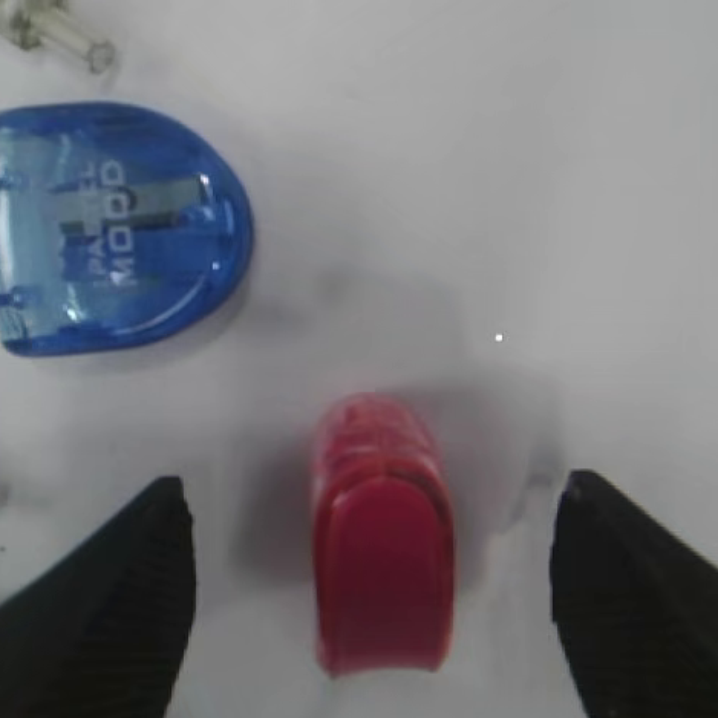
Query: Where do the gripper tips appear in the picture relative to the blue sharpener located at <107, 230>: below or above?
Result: Below.
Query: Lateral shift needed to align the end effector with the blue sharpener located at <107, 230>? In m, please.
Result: 0.038 m to the left.
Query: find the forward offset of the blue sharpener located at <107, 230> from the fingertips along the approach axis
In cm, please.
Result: 0.8 cm.
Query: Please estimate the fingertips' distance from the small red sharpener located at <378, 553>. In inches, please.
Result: 0.9 in.
